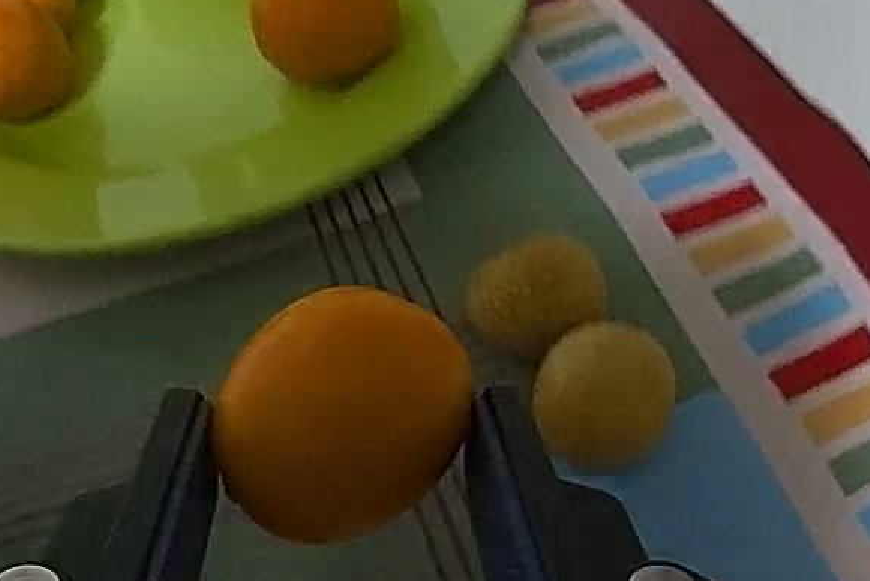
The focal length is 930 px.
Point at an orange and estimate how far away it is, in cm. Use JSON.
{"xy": [339, 415], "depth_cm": 10.5}
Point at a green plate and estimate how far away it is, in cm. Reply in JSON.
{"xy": [180, 137], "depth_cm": 25.9}
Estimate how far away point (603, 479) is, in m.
0.167
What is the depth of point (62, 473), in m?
0.192
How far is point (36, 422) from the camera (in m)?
0.203
